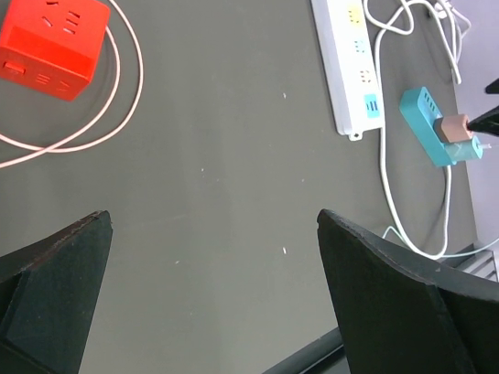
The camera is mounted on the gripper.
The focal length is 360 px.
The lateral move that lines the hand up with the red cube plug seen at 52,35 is 105mm left.
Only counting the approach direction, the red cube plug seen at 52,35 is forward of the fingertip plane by 135mm.
